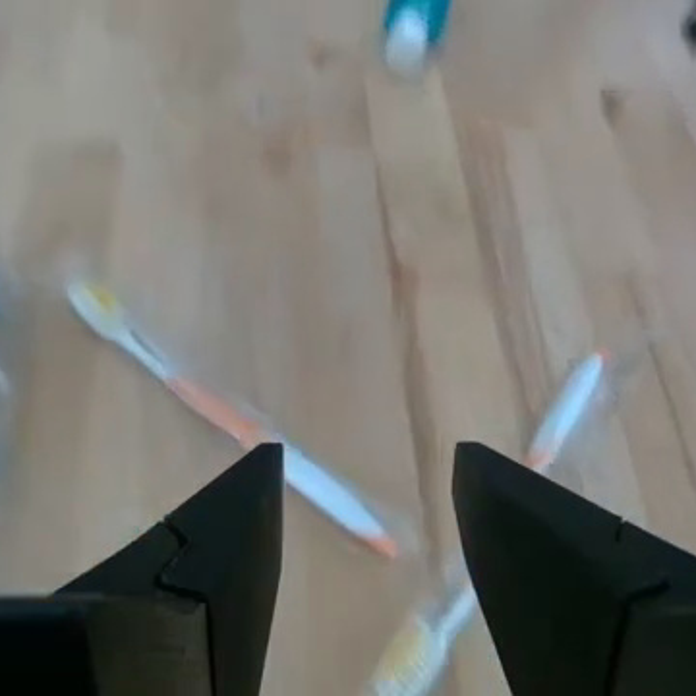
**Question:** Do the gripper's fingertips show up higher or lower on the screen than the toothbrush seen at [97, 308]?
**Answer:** lower

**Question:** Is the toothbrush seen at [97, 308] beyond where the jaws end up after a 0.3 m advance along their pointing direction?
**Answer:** no

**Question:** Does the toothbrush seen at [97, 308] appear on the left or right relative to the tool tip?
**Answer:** left

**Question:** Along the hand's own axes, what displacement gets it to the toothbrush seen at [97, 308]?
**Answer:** left 0.105 m, down 0.022 m, forward 0.176 m

